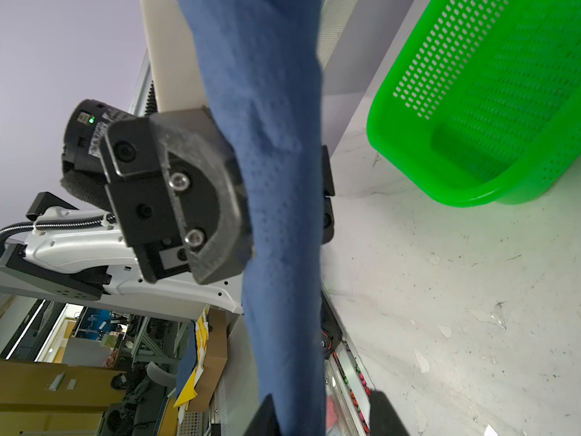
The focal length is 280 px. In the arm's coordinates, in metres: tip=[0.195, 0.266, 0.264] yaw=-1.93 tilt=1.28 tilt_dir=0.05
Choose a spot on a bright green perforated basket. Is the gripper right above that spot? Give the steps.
Bright green perforated basket: at (510, 79)
Going straight down, the gripper lands at: (574, 430)
Offset right in the picture ≈ 0.086 m (measured parallel to the ground, though from here the point appears left of the landing spot)
Offset up in the picture ≈ 0.342 m
Picture right, in the arm's axes = (cos(yaw), sin(yaw)) = (cos(-1.93), sin(-1.93)) = (-0.352, -0.936)
Picture up, in the arm's axes = (-sin(yaw), cos(yaw)) = (0.936, -0.352)
Move = offset right × picture right + offset up × picture up = 0.086 × (-0.352, -0.936) + 0.342 × (0.936, -0.352) = (0.290, -0.201) m
Goal = tip + move = (0.195, 0.266) + (0.290, -0.201) = (0.485, 0.065) m
Distance to move = √(0.290² + (-0.201)²) = 0.353 m
Lined up (within 0.02 m)? 0.353 ≥ 0.02, so no
